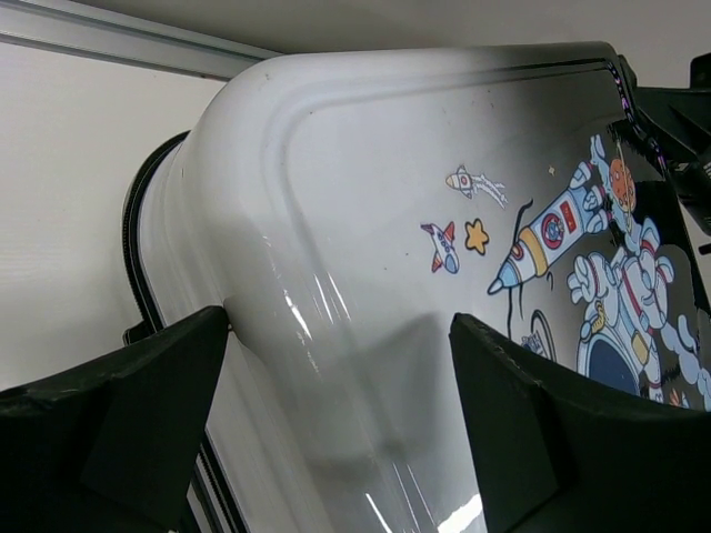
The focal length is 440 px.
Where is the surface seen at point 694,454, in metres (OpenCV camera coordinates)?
(0.037, 0.019, 0.045)

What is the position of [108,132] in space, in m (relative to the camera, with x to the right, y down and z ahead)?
(-0.175, -0.103, 0.313)

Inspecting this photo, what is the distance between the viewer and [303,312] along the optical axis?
130 millimetres

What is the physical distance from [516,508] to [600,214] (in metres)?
0.225

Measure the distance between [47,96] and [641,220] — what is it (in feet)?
1.372

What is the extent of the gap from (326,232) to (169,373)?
0.203 ft

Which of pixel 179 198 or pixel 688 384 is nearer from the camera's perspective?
pixel 179 198

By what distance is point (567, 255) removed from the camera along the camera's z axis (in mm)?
224

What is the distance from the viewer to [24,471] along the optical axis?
60 millimetres

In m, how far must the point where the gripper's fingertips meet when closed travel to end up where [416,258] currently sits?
0.038

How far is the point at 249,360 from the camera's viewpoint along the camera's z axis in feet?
0.447

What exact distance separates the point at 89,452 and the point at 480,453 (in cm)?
8.8

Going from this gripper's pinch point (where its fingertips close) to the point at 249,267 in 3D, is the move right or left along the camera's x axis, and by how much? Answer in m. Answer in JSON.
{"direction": "left", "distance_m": 0.024}

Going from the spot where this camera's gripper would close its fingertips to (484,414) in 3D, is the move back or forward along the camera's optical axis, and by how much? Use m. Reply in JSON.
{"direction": "back", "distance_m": 0.042}

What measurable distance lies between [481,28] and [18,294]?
0.533 m

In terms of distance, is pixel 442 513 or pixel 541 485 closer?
pixel 541 485

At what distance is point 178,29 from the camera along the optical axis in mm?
372

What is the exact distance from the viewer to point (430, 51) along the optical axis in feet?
0.631

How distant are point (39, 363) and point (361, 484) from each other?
0.238 meters

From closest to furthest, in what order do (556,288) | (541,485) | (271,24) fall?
(541,485)
(556,288)
(271,24)

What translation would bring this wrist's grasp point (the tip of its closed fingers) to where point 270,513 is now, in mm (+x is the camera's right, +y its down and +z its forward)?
(-22, 68, 4)

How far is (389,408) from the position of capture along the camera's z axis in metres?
0.138

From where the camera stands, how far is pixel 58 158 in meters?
0.291

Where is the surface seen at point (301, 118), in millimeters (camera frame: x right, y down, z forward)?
(-16, -52, 143)

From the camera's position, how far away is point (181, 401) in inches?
4.38

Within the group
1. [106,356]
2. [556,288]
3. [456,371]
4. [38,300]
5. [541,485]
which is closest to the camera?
[541,485]

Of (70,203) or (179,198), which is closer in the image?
(179,198)
